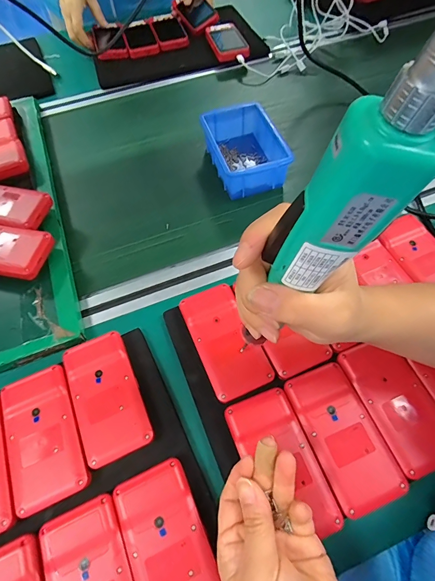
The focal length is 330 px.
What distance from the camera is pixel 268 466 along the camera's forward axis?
9.42 inches

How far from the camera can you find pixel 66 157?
54.7cm

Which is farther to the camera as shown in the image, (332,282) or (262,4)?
(262,4)

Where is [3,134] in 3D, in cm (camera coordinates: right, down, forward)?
(-33.2, -24.3, 50.6)

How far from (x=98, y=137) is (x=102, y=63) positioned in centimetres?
22.8

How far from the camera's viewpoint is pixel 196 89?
2.132ft

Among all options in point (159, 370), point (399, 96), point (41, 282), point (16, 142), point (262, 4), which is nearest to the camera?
point (399, 96)

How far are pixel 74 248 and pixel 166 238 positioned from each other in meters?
0.127

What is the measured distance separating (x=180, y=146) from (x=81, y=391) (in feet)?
1.377

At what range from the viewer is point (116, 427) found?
306 millimetres

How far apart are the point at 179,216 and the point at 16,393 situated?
0.291 metres

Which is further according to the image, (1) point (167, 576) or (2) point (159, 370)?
(2) point (159, 370)

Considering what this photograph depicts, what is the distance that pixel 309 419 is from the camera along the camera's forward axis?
11.95 inches

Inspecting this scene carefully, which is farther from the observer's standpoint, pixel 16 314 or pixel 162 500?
pixel 16 314

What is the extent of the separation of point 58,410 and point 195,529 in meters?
0.165

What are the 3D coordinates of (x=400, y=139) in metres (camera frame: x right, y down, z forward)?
(0.055, -0.045, 0.098)

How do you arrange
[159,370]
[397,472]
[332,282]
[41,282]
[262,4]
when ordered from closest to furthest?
1. [332,282]
2. [397,472]
3. [159,370]
4. [41,282]
5. [262,4]

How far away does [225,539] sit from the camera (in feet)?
0.770

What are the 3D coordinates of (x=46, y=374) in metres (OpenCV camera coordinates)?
(-0.173, 0.085, 0.329)

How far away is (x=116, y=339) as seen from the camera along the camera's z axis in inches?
13.71

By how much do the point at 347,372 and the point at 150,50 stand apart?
0.748 m

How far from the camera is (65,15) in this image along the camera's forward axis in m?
0.690

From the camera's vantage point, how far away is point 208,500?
28.9cm
